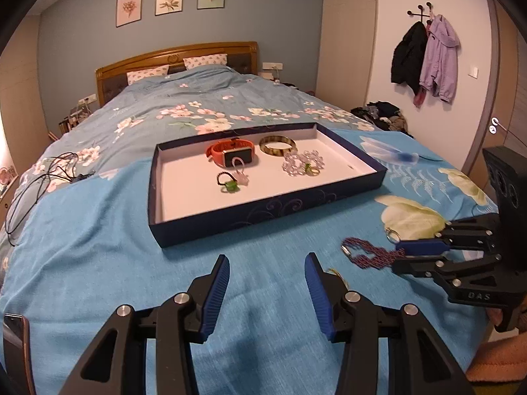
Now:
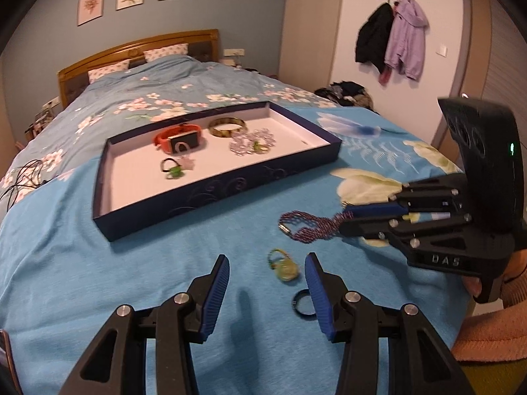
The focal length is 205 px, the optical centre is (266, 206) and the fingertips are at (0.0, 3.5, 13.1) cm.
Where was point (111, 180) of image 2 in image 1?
[161, 186]
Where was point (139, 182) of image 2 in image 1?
[193, 192]
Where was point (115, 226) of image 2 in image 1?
[170, 233]
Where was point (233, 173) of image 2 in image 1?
[292, 194]
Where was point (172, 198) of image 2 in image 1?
[233, 213]
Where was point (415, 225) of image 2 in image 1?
[457, 265]
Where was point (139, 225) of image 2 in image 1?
[197, 235]
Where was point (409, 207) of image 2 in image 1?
[450, 244]
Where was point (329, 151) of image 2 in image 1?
[375, 179]
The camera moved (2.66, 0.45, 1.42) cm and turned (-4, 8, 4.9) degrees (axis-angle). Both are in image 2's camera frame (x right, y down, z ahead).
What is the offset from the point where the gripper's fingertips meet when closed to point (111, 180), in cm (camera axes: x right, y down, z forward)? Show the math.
In image 1: (161, 186)
Lens distortion: too large to triangulate
Depth ~ 20.9 cm
Right of the camera ~ -20.2 cm
Down from the camera ~ -3.5 cm
Offset = (right, down, depth) - fingertips = (-20.2, -3.5, 20.9) - (0.0, 3.5, 13.1) = (-20.2, -7.0, 7.8) cm
Is that point where the fingertips would close? no
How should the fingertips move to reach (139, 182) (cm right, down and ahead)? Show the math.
In image 1: (193, 192)
Lens distortion: too large to triangulate
Depth ~ 20.8 cm
Right of the camera ~ -15.0 cm
Down from the camera ~ -2.9 cm
Offset = (right, down, depth) - fingertips = (-15.0, -2.9, 20.8) - (0.0, 3.5, 13.1) = (-15.0, -6.4, 7.7) cm
Is that point where the fingertips would close? no
